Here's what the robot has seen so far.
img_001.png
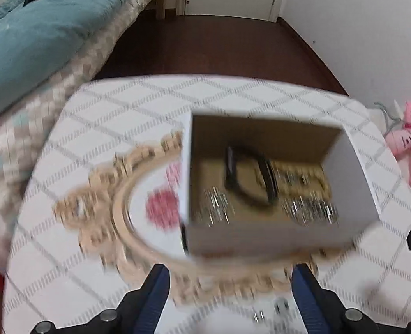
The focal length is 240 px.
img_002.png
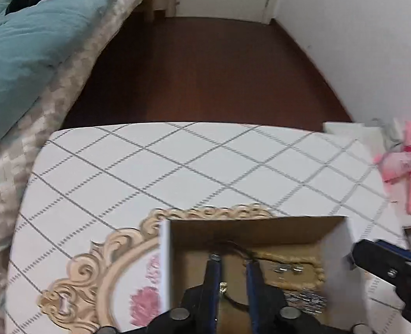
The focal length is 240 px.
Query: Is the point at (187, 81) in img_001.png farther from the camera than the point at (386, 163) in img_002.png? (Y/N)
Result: N
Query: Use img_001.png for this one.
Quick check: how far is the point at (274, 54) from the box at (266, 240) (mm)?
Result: 1561 millimetres
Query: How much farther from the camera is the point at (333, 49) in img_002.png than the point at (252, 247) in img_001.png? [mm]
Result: 885 millimetres
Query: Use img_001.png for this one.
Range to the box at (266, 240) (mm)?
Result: 191 millimetres
